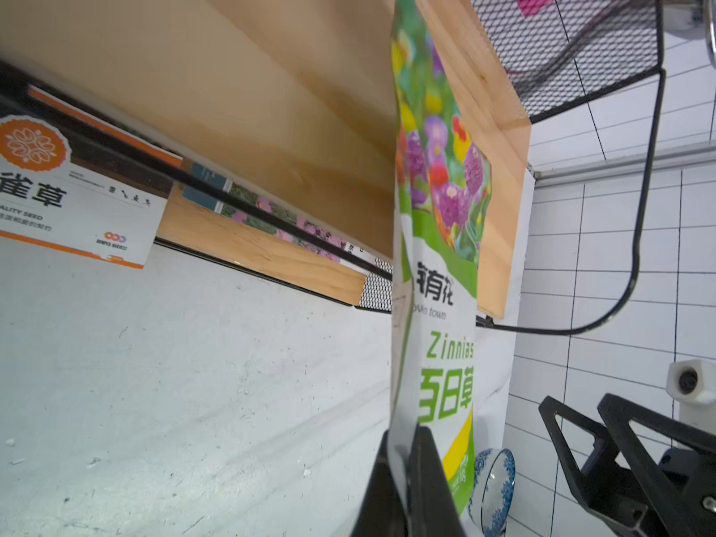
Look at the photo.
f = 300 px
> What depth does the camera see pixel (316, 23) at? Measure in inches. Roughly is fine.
4 in.
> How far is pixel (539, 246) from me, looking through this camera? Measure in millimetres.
658 mm.
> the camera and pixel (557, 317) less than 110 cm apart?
Yes.
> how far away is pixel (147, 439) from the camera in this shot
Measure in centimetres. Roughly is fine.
22 cm.
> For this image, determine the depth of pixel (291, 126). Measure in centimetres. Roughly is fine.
9 cm.
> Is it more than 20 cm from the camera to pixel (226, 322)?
Yes.
